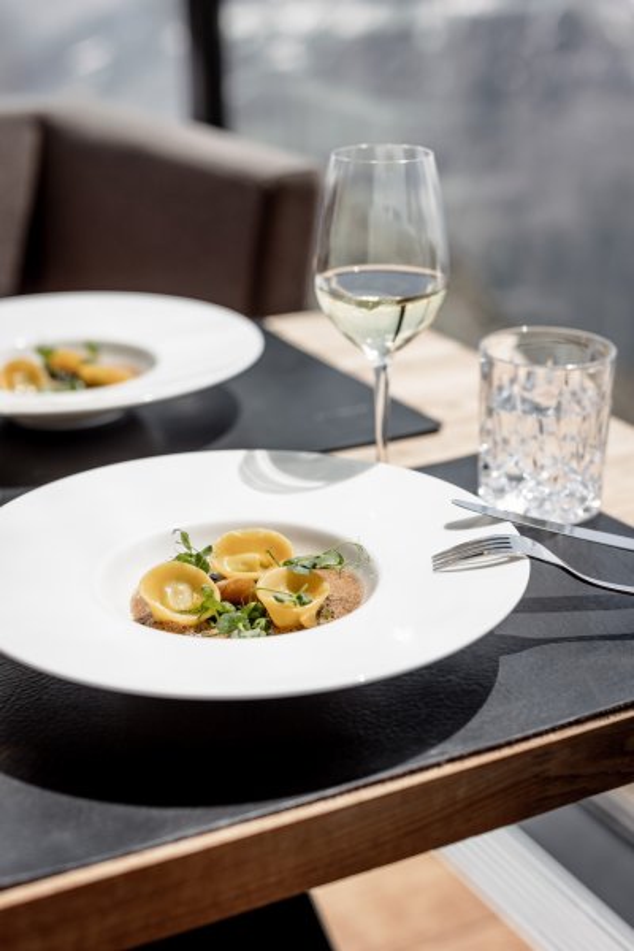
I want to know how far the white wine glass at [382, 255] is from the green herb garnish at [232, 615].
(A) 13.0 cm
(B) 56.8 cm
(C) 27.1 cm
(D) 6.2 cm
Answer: C
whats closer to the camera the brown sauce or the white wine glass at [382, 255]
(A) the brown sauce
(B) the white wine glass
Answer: A
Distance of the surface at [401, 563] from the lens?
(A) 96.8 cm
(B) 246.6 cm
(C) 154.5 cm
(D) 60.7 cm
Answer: A
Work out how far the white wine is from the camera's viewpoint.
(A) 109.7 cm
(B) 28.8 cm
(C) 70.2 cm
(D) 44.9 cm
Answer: A
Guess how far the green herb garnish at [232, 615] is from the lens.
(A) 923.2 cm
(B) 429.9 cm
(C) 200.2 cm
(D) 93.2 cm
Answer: D
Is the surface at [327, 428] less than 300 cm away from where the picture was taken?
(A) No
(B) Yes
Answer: B
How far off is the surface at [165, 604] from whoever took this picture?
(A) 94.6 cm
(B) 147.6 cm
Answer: A
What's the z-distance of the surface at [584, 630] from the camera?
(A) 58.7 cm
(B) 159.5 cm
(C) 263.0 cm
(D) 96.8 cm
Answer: D
